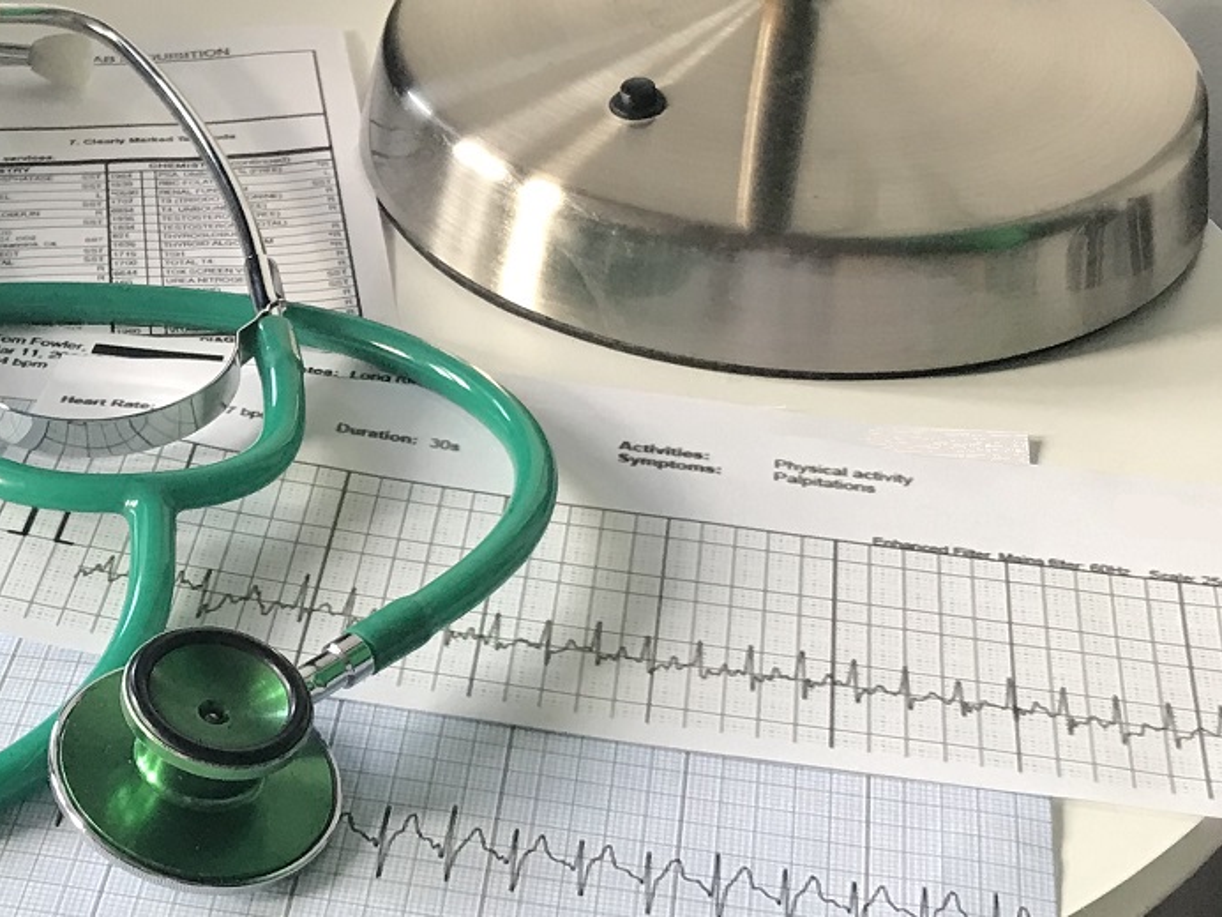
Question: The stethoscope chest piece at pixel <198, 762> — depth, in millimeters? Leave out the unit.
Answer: 390

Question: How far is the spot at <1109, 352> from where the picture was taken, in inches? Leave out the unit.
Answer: 21.0

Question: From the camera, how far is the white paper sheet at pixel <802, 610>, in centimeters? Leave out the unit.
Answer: 46.5

